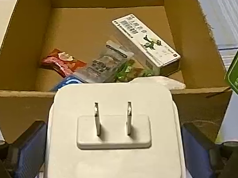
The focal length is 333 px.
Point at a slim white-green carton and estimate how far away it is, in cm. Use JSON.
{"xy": [145, 44], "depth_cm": 47.7}
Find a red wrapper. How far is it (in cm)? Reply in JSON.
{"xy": [64, 64], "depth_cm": 46.1}
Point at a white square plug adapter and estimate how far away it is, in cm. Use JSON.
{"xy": [113, 148], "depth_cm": 12.8}
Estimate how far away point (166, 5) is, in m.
0.572
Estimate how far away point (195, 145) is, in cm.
11.7
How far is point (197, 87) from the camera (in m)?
0.379
